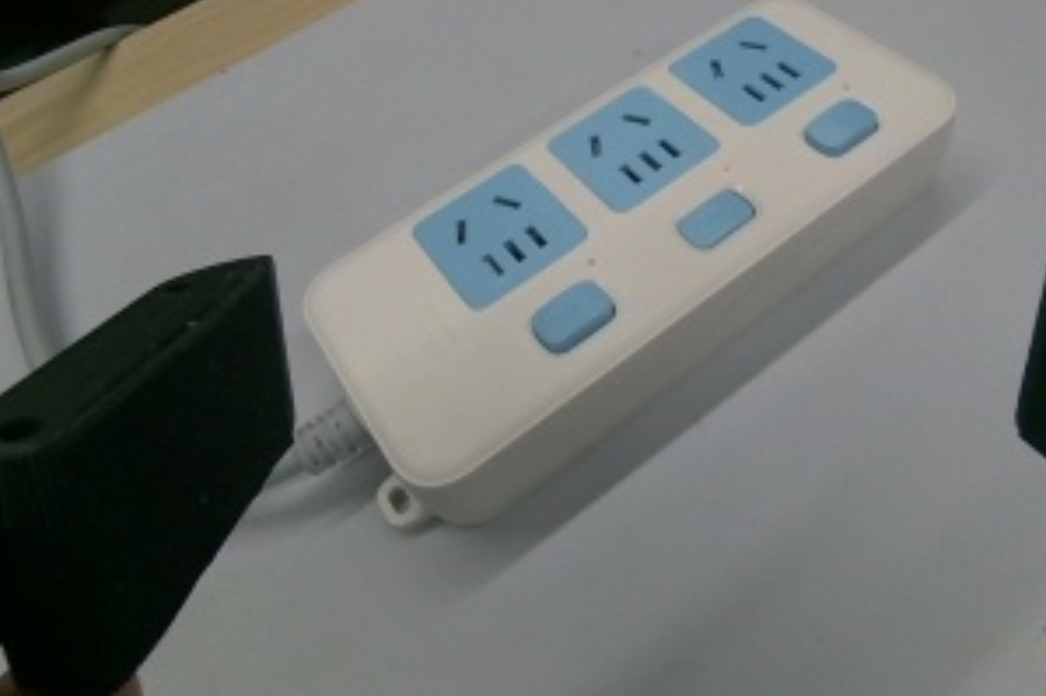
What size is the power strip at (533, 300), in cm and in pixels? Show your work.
Real span ≈ 18.0 cm
Endpoints: (307, 470), (875, 44)
Span in the image = √((875 - 307)² + (470 - 44)²) = 710 px
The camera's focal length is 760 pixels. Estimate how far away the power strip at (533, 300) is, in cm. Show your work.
Depth = focal length · real span / span in the image = 760 · 18.0 / 710 = 19.3 cm
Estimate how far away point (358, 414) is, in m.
0.168
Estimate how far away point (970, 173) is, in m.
0.213
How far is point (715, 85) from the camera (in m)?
0.205
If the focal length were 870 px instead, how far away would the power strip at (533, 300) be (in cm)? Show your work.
Depth = focal length · real span / span in the image = 870 · 18.0 / 710 = 22.1 cm
